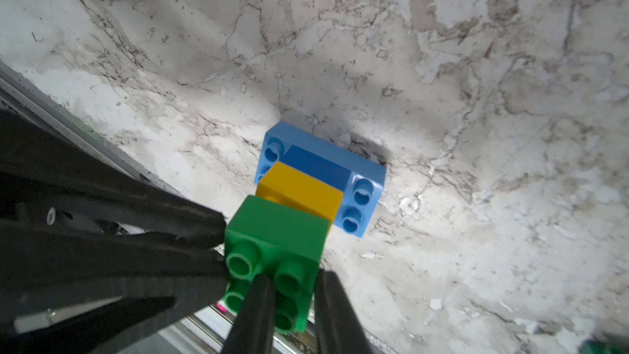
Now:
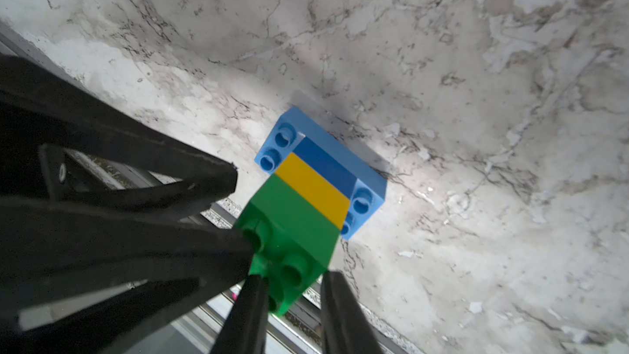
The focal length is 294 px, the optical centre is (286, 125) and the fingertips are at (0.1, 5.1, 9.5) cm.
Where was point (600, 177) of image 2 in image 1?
[530, 174]
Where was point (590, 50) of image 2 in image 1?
[507, 59]
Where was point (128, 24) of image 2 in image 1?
[105, 53]
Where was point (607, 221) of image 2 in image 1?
[542, 216]
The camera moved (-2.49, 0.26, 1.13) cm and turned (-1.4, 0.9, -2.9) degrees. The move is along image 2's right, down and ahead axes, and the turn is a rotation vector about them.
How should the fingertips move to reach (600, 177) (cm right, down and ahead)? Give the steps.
Match in image 1: (530, 174)
Lens distortion: small
Without the rotation = (530, 174) rotated by (1.4, -0.9, 2.9) degrees = (519, 178)
Shift in x = 519 - 600 = -81 px
Pixels from centre = 519 - 286 = 233 px
Depth = (focal length · move right - pixels from centre · move ahead) / shift = (294 · (-2.49) - 233 · 1.13) / (-81) = (-732.06 - 263.29) / (-81) = -995.35 / (-81) = 12.3 cm
Right of the camera ≈ 13.2 cm
Down from the camera ≈ 2.0 cm
From the fingertips = (right, down, depth) - fingertips = (13.2, 2.0, 12.3) - (0.1, 5.1, 9.5) = (13.1, -3.1, 2.8) cm
If I closed now, would that point be between the fingertips? no
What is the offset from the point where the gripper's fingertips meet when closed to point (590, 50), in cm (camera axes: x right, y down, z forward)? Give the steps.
Match in image 1: (507, 59)
Lens distortion: small
Without the rotation = (507, 59) rotated by (1.4, -0.9, 2.9) degrees = (504, 63)
Shift in x = 504 - 590 = -86 px
Pixels from centre = 504 - 286 = 218 px
Depth = (focal length · move right - pixels from centre · move ahead) / shift = (294 · (-2.49) - 218 · 1.13) / (-86) = (-732.06 - 246.34) / (-86) = -978.4 / (-86) = 11.4 cm
Right of the camera ≈ 11.8 cm
Down from the camera ≈ -2.7 cm
From the fingertips = (right, down, depth) - fingertips = (11.8, -2.7, 11.4) - (0.1, 5.1, 9.5) = (11.7, -7.8, 1.9) cm
If I closed now, would that point be between the fingertips? no
